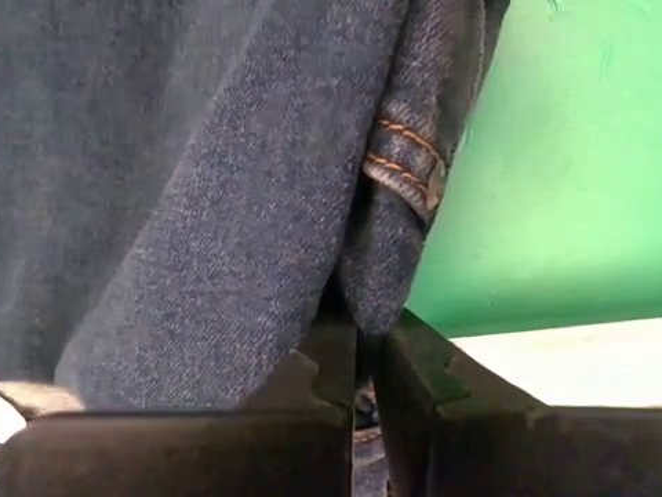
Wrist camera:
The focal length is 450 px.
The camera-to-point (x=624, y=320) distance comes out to one hundred ninety-three millimetres.
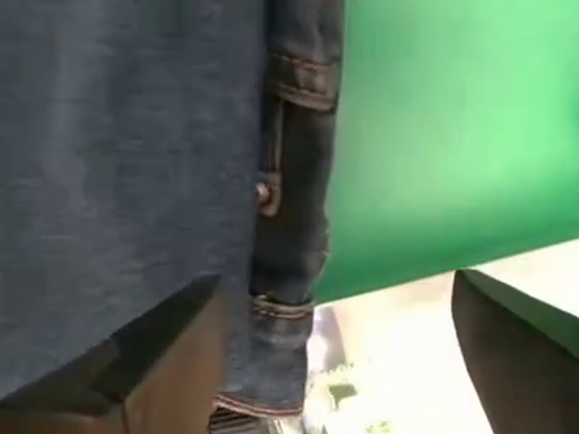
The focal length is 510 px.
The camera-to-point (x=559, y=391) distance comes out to seventy-one millimetres.
